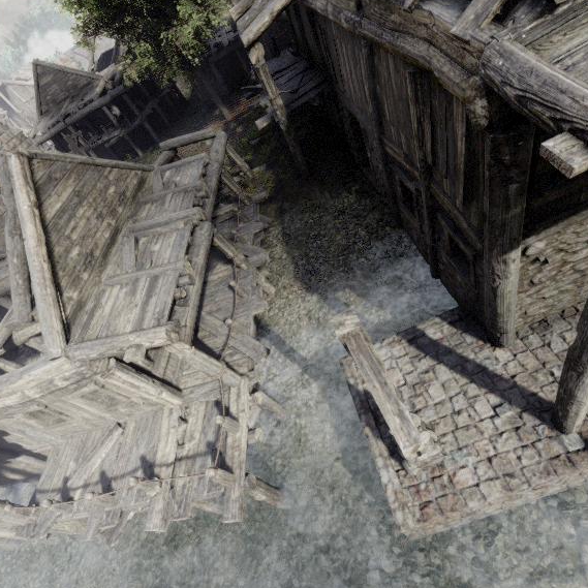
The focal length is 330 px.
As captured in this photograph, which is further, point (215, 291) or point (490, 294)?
point (215, 291)

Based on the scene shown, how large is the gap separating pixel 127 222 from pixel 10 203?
2804mm

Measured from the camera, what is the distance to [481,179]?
506cm

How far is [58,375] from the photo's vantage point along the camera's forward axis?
8.09 meters

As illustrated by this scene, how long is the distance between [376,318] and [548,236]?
549cm

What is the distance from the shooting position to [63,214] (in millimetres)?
9016

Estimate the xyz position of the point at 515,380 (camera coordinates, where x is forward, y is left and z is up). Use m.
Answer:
(6.76, -4.64, -1.83)

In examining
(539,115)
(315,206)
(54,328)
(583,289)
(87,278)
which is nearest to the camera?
(539,115)

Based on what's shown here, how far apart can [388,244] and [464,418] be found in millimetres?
6653

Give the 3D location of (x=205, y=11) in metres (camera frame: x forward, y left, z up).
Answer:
(17.15, 4.44, 14.14)

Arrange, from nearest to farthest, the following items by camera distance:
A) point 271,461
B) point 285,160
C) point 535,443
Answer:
point 535,443
point 271,461
point 285,160

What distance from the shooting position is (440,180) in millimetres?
6515

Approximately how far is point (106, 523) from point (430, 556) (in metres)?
7.69

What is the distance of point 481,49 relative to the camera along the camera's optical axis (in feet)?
12.6

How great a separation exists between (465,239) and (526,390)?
3.32m

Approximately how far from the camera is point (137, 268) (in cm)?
916

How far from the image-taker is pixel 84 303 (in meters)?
8.70

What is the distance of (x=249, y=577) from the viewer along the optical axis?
8.22 meters

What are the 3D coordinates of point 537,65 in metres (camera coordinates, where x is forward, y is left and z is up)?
(3.30, -2.43, 2.27)

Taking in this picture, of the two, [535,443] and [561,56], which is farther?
[535,443]

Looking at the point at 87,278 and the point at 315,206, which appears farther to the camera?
the point at 315,206

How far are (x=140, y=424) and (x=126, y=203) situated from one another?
716cm

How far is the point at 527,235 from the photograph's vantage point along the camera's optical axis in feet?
18.1
